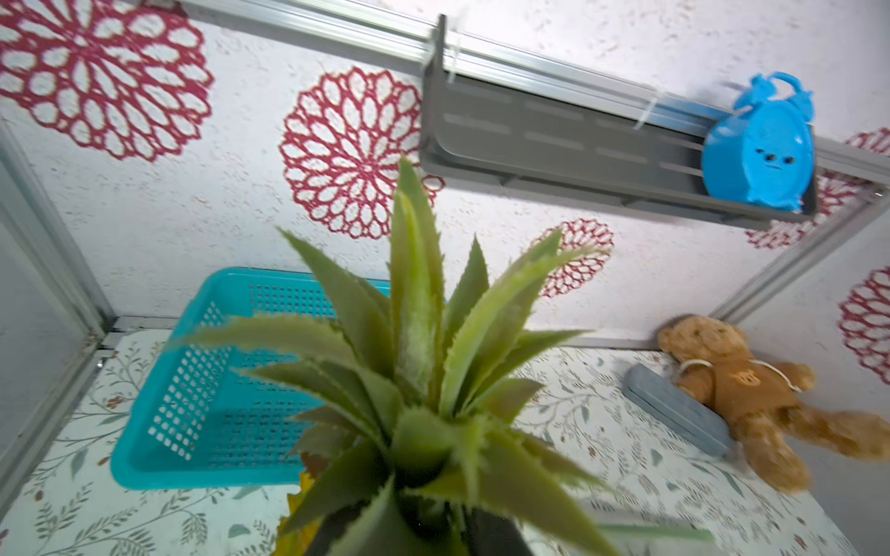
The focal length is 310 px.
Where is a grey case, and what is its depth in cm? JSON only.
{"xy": [650, 390], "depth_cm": 55.3}
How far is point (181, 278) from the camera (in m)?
0.457
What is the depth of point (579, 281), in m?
0.575
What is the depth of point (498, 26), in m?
0.301
